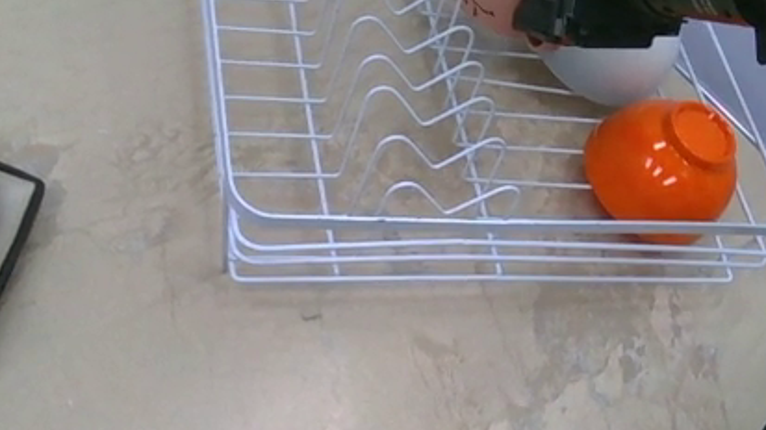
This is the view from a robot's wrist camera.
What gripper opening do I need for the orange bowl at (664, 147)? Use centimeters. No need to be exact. ~10 centimeters
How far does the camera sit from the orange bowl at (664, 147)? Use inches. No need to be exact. ~21 inches
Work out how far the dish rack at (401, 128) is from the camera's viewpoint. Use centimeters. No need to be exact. ~57 centimeters
